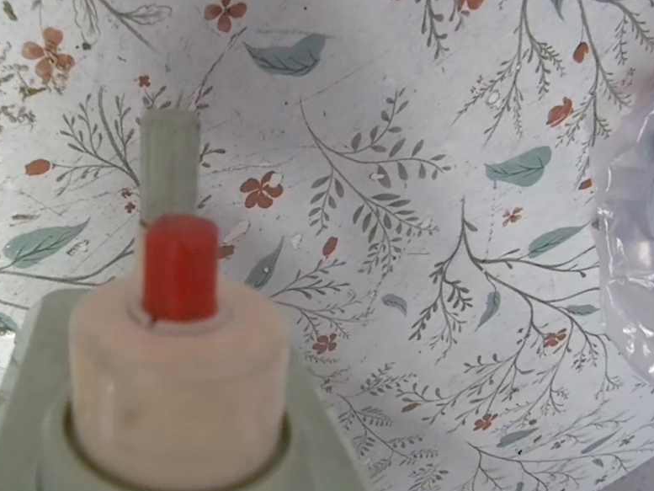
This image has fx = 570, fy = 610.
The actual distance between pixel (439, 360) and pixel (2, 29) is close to 11 inches.
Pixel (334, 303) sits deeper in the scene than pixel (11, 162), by 5 inches.
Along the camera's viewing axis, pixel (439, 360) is 14 inches out.
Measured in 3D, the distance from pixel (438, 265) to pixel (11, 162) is 8 inches.
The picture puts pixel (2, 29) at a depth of 5 inches.
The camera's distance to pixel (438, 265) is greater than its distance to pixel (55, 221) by 4 inches.
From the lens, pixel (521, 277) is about 13 inches away.
